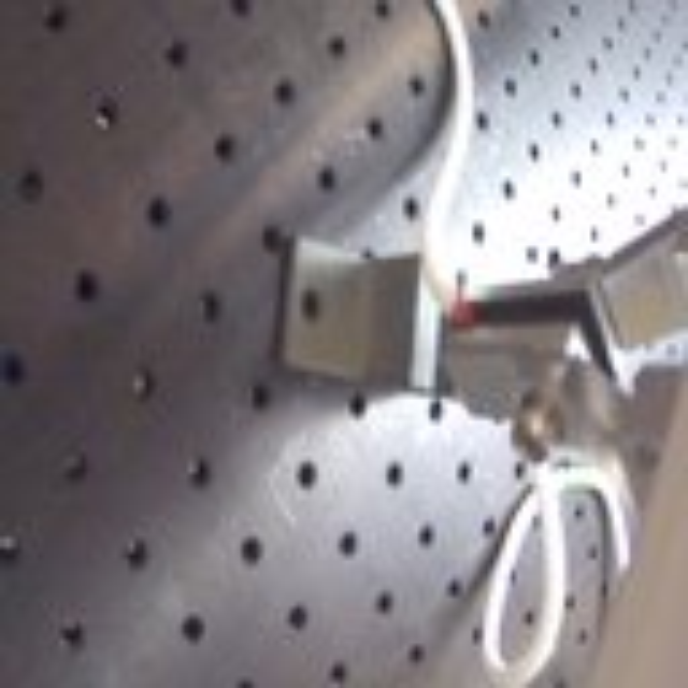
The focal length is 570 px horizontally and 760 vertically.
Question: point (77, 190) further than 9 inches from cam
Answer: No

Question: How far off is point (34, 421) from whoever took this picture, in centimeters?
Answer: Around 12.7 centimeters

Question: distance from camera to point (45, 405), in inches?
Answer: Around 5.1 inches

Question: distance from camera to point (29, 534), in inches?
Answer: Around 5.0 inches

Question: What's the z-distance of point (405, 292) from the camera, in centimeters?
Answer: Around 16.5 centimeters

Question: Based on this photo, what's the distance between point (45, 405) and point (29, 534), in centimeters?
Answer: Around 2.6 centimeters

